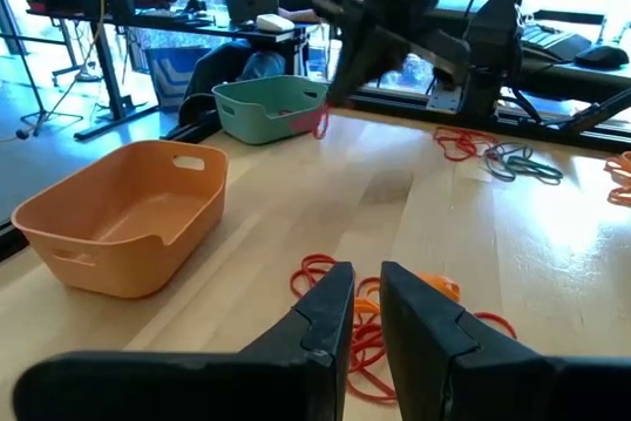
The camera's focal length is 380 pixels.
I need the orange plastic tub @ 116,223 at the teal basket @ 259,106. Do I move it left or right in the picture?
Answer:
Right.
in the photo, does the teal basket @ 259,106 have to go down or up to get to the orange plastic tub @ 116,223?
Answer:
Down.
